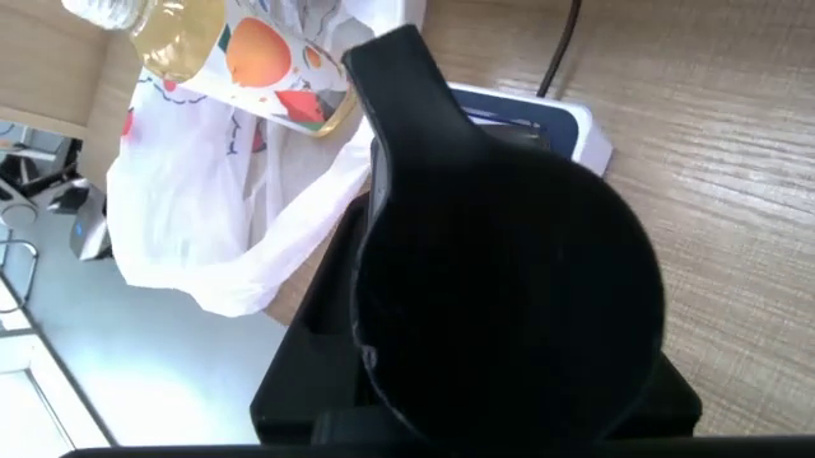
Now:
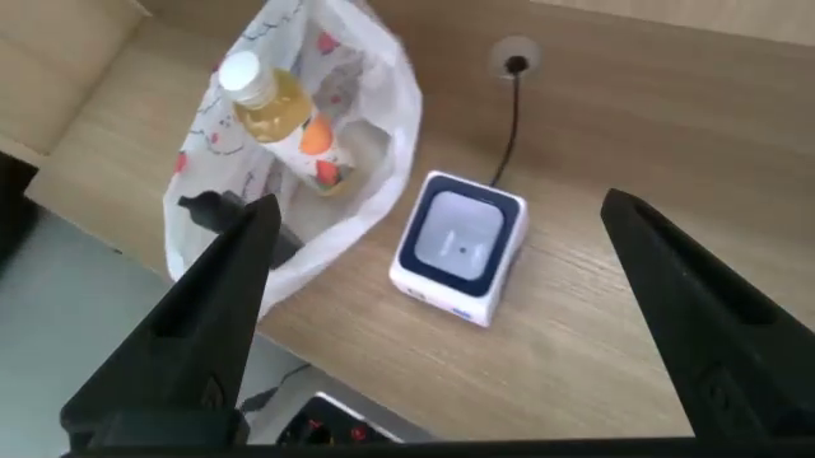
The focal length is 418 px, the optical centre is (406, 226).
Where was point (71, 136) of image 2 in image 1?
[97, 102]
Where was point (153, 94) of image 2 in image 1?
hidden
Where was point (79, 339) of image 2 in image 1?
hidden
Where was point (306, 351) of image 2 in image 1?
hidden
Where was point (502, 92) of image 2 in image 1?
out of view
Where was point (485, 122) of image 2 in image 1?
out of view
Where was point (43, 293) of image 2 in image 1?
hidden
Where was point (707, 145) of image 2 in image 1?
out of view
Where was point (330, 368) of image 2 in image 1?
hidden
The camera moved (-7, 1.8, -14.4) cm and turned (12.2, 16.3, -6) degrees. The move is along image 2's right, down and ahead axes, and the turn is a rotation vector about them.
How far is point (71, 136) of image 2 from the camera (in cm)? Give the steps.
Same point in image 1: (97, 102)
Lens distortion: small
Without the rotation = (97, 102) rotated by (-12.2, -16.3, 6) degrees = (-99, 126)
Parallax in x = -99 − 71 = -170 px
Pixels from centre = -99 − 406 = -505 px
Depth = (focal length × move right − pixels from centre × move ahead) ÷ parallax = (418 × (-7) − (-505) × (-14.4)) ÷ (-170) = (-2926 − 7272) ÷ (-170) = -10198 ÷ (-170) = 60.0 cm
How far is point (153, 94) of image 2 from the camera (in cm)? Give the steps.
Same point in image 1: hidden, so can't triangulate
Depth ≈ 58.6 cm
